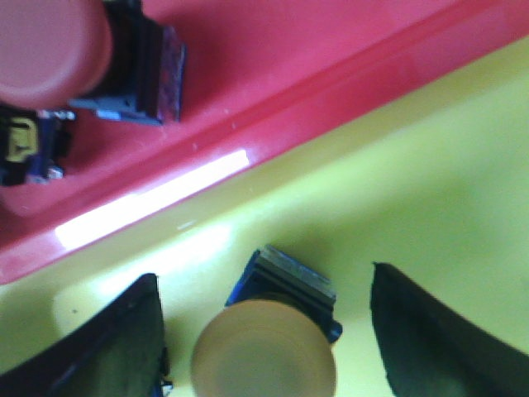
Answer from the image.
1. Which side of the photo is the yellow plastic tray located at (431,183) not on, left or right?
left
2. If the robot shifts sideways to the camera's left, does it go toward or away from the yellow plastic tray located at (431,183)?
away from
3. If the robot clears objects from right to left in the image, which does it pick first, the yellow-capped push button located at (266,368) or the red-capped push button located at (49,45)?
the yellow-capped push button
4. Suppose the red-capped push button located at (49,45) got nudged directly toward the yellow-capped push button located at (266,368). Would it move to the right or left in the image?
right
